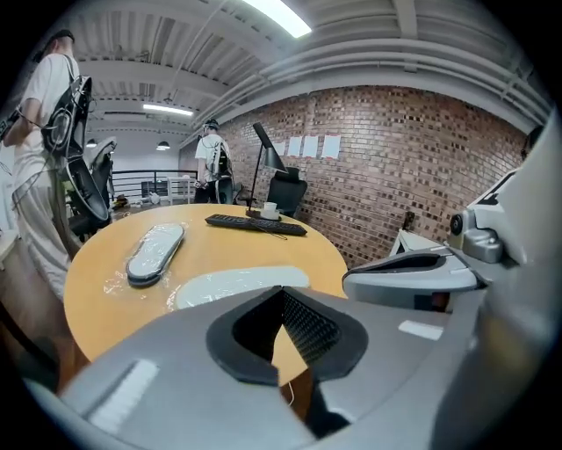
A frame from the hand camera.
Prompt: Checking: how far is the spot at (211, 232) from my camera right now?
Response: Depth: 477 mm.

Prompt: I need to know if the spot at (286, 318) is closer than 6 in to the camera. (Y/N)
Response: Y

